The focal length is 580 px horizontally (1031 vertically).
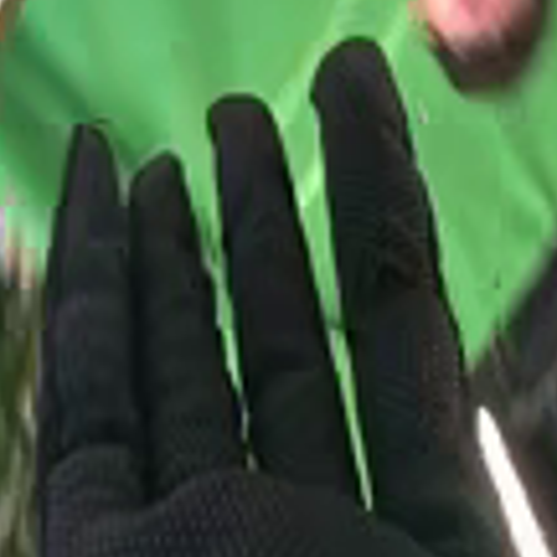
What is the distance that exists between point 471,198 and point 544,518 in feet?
4.457

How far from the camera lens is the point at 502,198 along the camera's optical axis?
4.837 feet

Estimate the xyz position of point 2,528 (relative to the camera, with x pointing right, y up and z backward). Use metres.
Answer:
(-1.312, -0.666, -2.765)

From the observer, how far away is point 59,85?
4.433 feet

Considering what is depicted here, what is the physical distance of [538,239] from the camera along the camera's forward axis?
4.927 ft

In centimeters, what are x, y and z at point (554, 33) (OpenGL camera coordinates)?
(66.0, 33.2, -139.4)

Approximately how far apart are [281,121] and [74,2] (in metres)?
0.511

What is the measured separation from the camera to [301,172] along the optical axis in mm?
1433

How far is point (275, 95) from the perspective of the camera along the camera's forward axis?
54.97 inches

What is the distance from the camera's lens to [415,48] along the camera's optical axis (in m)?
1.390

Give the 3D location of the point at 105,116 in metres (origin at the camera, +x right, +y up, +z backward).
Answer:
(-0.416, 0.220, -1.375)

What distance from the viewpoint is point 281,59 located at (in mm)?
1379

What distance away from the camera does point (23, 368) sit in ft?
8.782

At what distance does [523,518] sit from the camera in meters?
2.405
